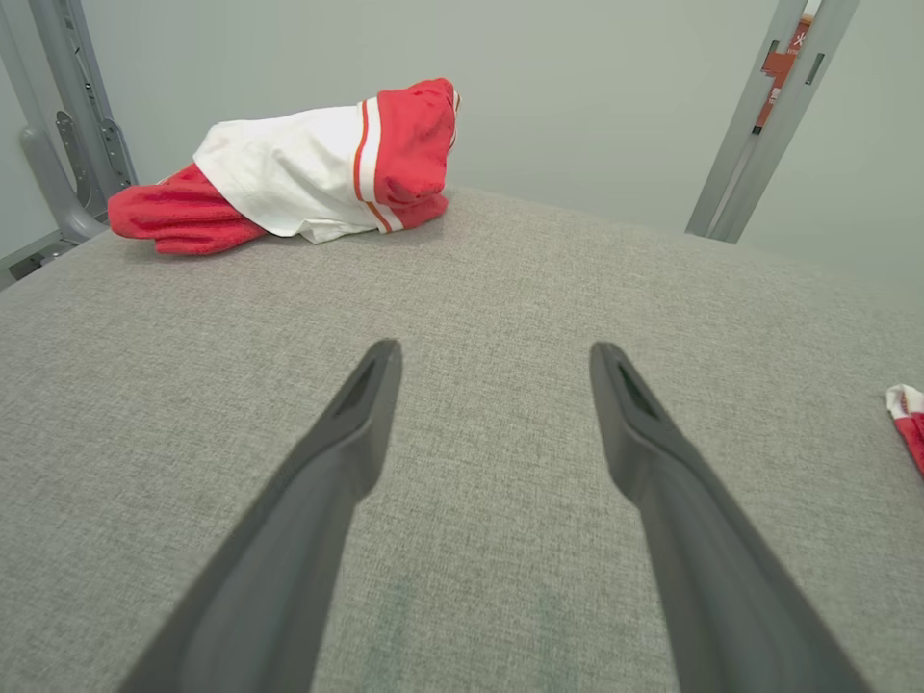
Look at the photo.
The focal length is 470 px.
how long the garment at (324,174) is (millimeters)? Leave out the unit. 218
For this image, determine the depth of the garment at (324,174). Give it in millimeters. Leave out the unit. 289
